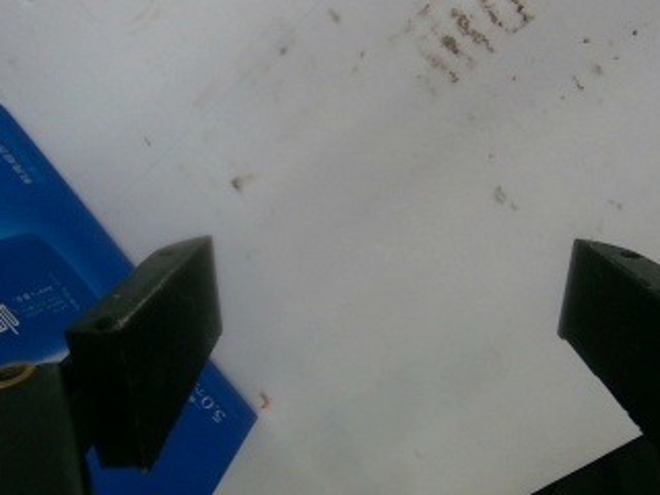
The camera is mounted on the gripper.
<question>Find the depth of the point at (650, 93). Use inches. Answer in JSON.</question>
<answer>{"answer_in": 8.3}</answer>
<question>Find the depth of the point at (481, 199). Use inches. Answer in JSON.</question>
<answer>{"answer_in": 9.3}</answer>
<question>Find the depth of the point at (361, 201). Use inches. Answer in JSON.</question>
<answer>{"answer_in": 9.7}</answer>
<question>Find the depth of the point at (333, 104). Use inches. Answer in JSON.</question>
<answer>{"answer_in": 9.4}</answer>
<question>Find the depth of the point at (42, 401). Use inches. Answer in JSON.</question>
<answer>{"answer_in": 2.4}</answer>
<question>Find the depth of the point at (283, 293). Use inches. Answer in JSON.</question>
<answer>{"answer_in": 10.5}</answer>
